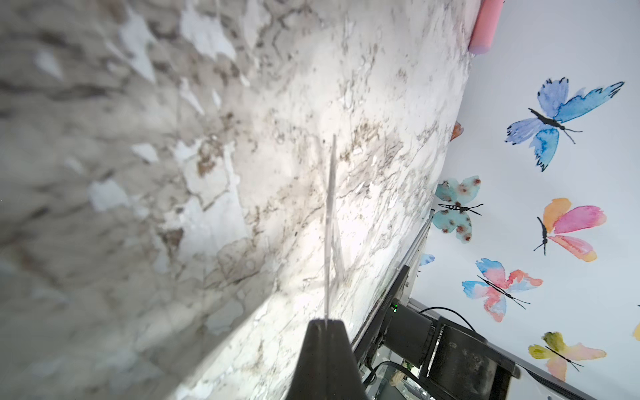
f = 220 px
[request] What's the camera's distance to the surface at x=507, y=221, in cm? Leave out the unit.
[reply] 47.3
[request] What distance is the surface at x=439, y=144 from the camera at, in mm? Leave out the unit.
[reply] 364
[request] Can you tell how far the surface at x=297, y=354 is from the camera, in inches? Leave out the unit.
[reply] 5.9
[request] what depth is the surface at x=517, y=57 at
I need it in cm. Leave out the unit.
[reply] 38.9
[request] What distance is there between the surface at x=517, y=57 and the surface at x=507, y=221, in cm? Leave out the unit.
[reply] 28.9
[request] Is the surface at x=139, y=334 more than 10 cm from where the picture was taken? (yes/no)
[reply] No.
